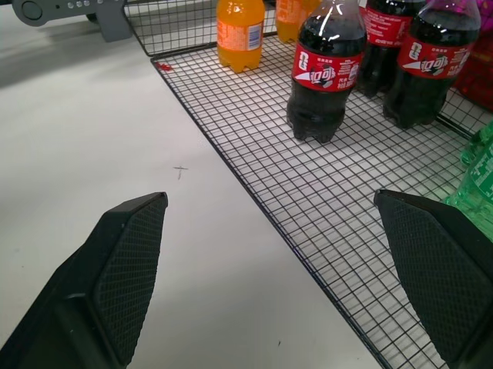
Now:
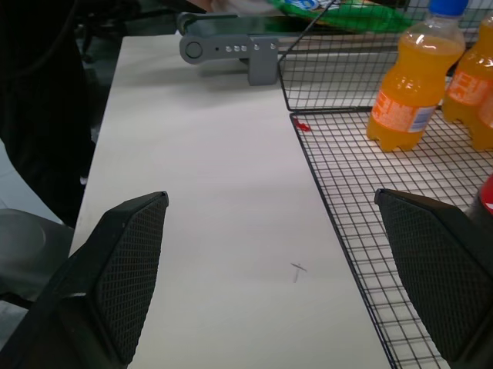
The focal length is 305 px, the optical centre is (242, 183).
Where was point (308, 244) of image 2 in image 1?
[185, 150]
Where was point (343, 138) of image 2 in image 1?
[202, 70]
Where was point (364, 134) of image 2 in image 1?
[218, 63]
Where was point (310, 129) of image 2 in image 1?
[171, 68]
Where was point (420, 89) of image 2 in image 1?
[245, 10]
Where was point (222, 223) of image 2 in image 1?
[106, 155]
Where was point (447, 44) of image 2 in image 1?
out of view
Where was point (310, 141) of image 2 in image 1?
[174, 79]
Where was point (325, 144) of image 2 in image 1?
[187, 77]
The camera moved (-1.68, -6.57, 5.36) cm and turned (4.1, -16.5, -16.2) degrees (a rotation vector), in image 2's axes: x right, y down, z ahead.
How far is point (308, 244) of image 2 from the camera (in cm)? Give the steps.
In image 1: (185, 150)
Lens distortion: small
Corrected for the turn = (185, 150) rotated by (-4.1, 16.5, 16.2) degrees = (281, 170)
Disparity in y = 170 − 244 = -74 px
Pixels from centre = 170 − 183 = -13 px
Depth = (focal length × move down − pixels from centre × move ahead) / disparity = (305 × (-6.57) − (-13) × 5.36) / (-74) = (-2003.85 − (-69.68)) / (-74) = -1934.17 / (-74) = 26.1 cm
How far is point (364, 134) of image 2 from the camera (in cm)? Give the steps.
In image 1: (218, 63)
Lens distortion: small
Corrected for the turn = (218, 63) rotated by (-4.1, 16.5, 16.2) degrees = (337, 94)
Disparity in y = 94 − 134 = -40 px
Pixels from centre = 94 − 183 = -89 px
Depth = (focal length × move down − pixels from centre × move ahead) / disparity = (305 × (-6.57) − (-89) × 5.36) / (-40) = (-2003.85 − (-477.04)) / (-40) = -1526.81 / (-40) = 38.2 cm
